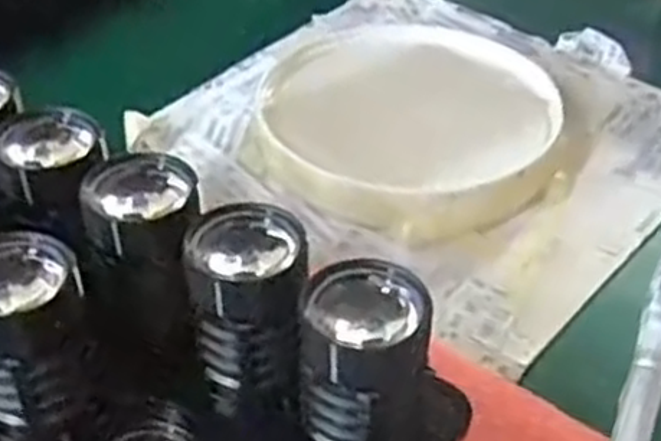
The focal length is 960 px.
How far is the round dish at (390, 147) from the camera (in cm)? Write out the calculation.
Endpoints: (252, 131), (566, 131)
True size ~ 12.5 cm
Size in the image = 566 - 252 = 314 px
Depth = focal length * true size / size in the image = 960 * 12.5 / 314 = 38.2 cm
